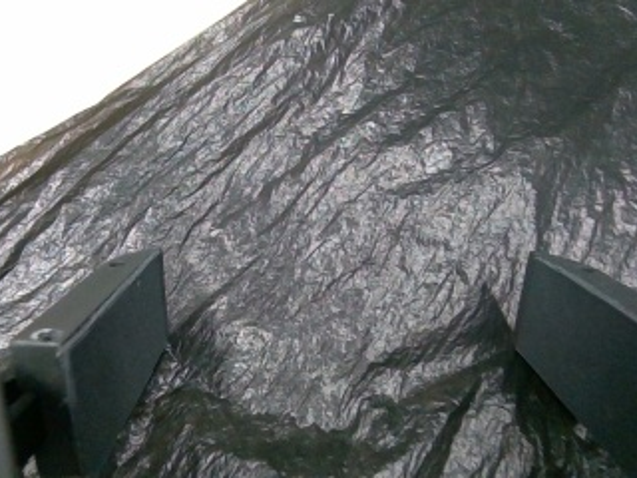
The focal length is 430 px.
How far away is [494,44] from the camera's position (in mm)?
152

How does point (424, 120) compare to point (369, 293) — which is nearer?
point (369, 293)

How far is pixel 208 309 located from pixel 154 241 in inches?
0.98

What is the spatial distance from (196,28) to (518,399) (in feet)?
0.493

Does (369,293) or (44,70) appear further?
(44,70)

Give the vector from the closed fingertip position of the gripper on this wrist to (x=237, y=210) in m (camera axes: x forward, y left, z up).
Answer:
(0.006, 0.026, 0.014)

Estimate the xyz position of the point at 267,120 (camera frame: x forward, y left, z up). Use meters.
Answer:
(0.132, 0.016, 0.036)

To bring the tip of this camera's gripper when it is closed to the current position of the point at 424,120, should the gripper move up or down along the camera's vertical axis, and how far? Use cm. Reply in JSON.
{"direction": "up", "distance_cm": 4.3}

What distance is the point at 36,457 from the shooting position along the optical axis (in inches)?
2.32

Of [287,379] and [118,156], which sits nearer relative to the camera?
[287,379]

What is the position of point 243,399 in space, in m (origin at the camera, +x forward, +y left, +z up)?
(0.096, 0.017, -0.036)

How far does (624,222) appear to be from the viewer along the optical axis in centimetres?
11.9

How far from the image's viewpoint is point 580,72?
0.146m

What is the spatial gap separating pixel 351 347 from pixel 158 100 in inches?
3.77

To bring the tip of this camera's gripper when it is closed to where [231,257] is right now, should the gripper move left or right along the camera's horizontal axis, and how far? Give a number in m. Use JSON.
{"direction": "left", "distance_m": 0.026}

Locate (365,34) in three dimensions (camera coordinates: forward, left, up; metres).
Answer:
(0.152, -0.016, 0.072)

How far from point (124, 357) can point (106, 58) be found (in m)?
0.115

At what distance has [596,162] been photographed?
128mm

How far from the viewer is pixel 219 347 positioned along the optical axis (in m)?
0.101

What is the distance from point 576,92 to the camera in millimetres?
142

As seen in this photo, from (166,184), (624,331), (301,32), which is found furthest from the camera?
(301,32)

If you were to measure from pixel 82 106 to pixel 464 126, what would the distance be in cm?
11.9

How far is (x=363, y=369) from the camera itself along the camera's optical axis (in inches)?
3.92

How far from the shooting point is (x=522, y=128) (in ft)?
0.438

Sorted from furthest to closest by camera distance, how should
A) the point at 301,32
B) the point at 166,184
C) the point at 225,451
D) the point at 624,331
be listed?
the point at 301,32
the point at 166,184
the point at 225,451
the point at 624,331

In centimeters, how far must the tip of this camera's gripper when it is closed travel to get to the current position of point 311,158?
3.3

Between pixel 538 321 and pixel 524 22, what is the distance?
0.124 metres
